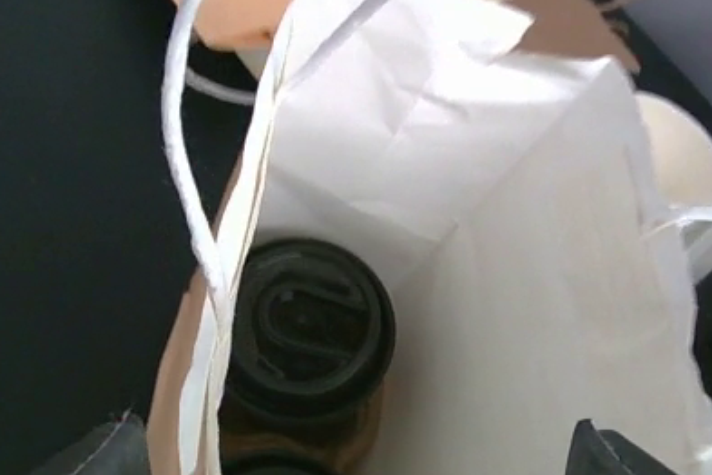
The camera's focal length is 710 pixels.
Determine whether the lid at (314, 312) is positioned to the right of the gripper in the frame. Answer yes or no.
no

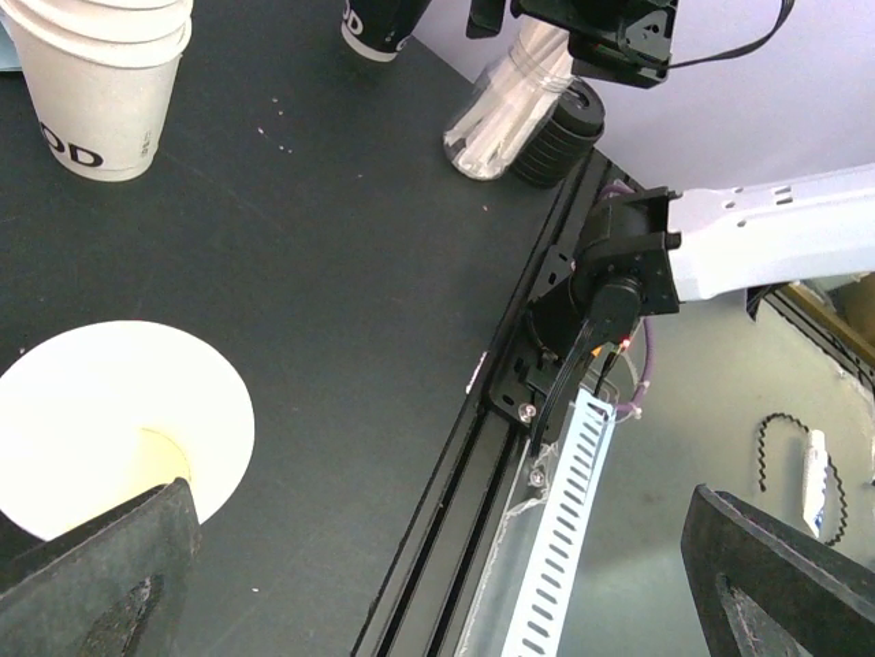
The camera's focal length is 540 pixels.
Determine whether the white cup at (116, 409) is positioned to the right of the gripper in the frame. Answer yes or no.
no

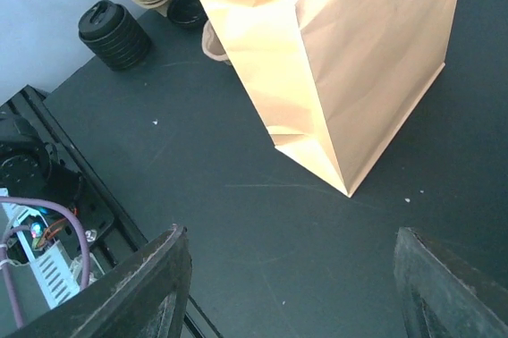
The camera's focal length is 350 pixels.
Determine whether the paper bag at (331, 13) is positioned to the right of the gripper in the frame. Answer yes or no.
yes

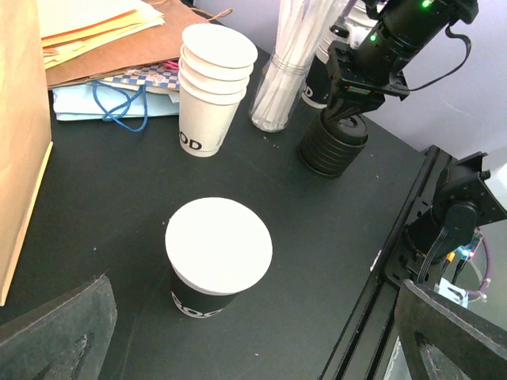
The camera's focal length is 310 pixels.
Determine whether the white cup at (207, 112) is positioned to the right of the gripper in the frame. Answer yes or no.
no

